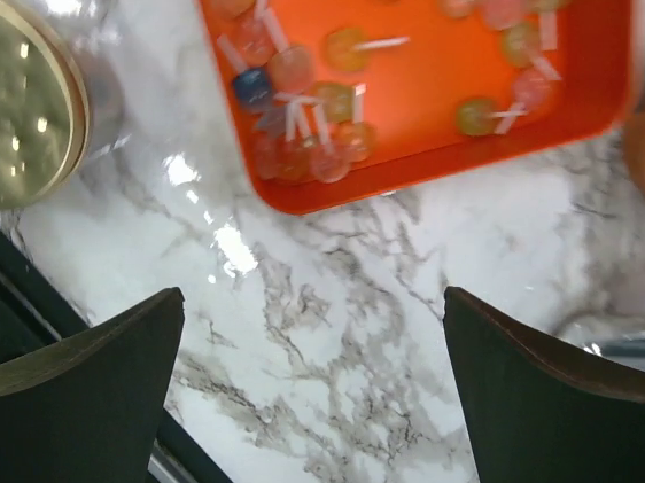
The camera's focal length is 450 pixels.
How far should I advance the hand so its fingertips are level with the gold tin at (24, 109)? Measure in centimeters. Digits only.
6.2

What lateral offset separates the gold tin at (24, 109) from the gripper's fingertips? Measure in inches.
4.2 to the left

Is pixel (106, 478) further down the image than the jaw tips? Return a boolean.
True

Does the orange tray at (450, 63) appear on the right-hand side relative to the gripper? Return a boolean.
True

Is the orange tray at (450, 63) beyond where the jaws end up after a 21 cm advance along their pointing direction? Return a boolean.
False

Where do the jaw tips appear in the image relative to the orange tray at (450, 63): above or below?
Below

